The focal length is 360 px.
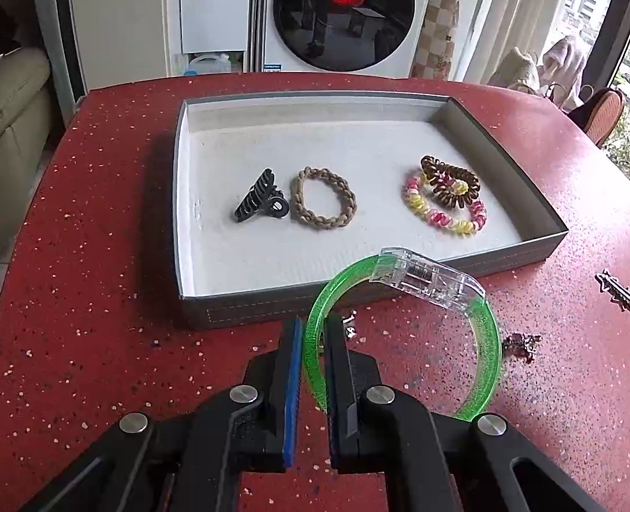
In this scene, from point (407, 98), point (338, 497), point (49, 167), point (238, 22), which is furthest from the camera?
point (238, 22)

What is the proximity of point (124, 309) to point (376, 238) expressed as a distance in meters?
0.179

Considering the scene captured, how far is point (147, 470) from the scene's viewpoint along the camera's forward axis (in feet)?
0.193

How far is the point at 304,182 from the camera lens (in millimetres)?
281

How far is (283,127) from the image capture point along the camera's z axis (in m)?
0.330

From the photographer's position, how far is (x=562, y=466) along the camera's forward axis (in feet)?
0.519

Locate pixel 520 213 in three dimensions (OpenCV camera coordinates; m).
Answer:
(0.190, -0.037, 0.289)

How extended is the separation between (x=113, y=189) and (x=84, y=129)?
12.7 cm

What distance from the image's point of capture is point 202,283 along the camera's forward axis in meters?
0.217

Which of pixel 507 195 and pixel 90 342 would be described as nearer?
pixel 90 342

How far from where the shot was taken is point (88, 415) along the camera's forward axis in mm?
157

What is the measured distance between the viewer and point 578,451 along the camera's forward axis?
0.164 metres

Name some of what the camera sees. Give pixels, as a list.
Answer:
- grey tray (304, 303)
- braided beige band (322, 197)
- green bangle (486, 358)

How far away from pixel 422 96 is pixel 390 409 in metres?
0.360

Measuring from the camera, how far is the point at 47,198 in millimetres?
247

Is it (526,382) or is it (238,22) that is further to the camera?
(238,22)

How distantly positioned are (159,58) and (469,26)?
4.146 feet

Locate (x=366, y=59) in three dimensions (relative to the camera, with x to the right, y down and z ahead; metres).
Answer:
(0.191, -0.720, 1.162)
